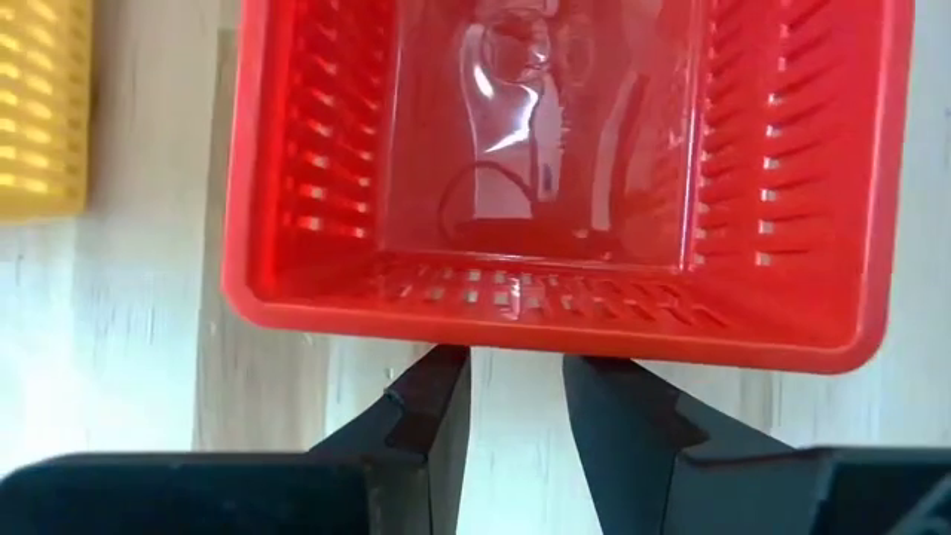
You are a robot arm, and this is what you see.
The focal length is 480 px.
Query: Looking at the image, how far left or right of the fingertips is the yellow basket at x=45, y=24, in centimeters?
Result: left by 13.8
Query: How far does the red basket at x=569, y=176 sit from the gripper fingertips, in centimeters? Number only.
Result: 6.7
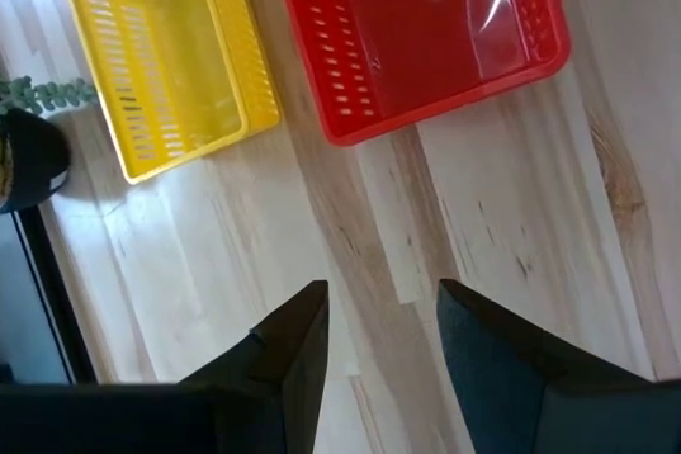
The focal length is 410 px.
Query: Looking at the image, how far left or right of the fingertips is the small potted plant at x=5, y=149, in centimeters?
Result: left by 30.0
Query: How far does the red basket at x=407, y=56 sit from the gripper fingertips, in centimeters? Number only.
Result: 18.5
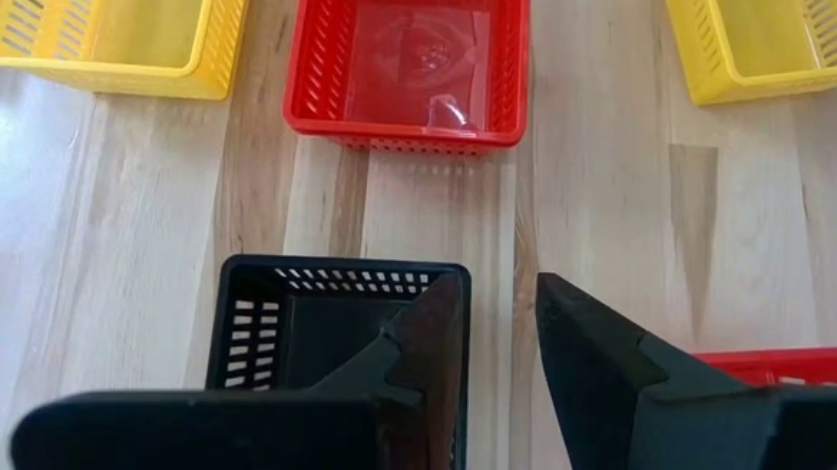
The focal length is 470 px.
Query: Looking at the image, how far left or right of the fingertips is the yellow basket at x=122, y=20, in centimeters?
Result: left by 22.8
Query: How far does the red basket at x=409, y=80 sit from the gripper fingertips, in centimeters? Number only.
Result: 21.3
